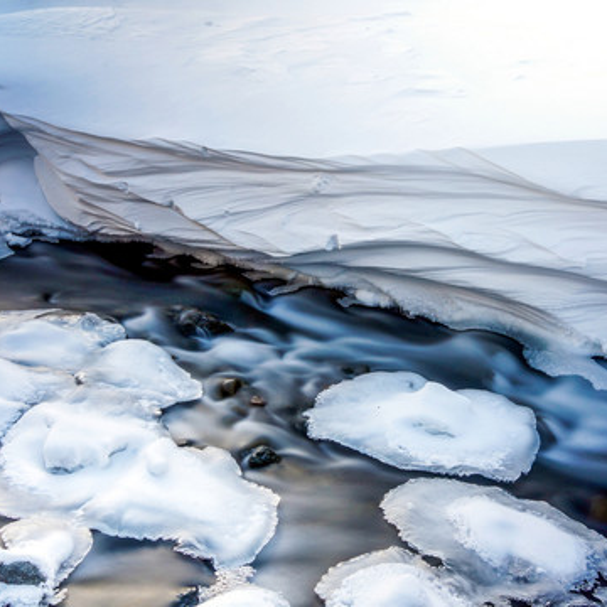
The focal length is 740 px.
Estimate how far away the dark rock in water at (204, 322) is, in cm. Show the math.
Endpoints: (170, 320), (232, 328)
Physical span: about 26.6 cm
Apparent span = sqrt((232 - 170)^2 + (328 - 320)^2) = 63 px
Distance from the camera = focal length * physical span / apparent span = 740 * 26.6 / 63 = 312.4 cm
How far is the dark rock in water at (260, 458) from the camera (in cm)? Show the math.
Endpoints: (243, 463), (276, 452)
Physical span: about 11.2 cm
Apparent span = sqrt((276 - 243)^2 + (463 - 452)^2) = 35 px
Distance from the camera = focal length * physical span / apparent span = 740 * 11.2 / 35 = 236.8 cm
